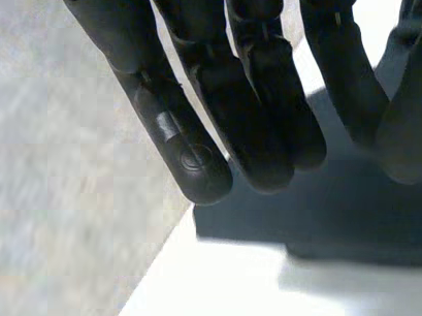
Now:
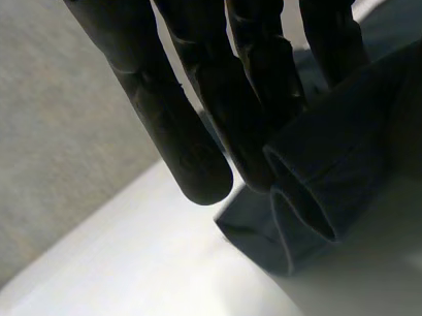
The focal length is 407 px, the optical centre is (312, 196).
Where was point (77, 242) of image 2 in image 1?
out of view
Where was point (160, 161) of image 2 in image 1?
[139, 286]
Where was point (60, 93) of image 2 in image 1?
[6, 256]
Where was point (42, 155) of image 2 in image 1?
out of view
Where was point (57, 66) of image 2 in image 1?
out of view
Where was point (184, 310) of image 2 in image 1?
out of view
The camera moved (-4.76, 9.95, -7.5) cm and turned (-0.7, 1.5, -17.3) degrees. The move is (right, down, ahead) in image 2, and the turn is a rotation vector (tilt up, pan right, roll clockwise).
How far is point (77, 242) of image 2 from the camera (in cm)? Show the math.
In image 1: out of view, so can't triangulate
Depth by eye ≈ 56.0 cm
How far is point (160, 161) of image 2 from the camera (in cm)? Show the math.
In image 1: (139, 286)
Lens distortion: small
Corrected for the turn = (139, 286) rotated by (0.7, -1.5, 17.3) degrees = (108, 224)
Parallax in y = 224 − 161 = 63 px
Pixels from centre = 224 − 196 = 28 px
Depth = (focal length × move down − pixels from centre × move ahead) / parallax = (407 × 9.95 − 28 × (-7.5)) / 63 = (4049.65 − (-210)) / 63 = 4259.65 / 63 = 67.6 cm
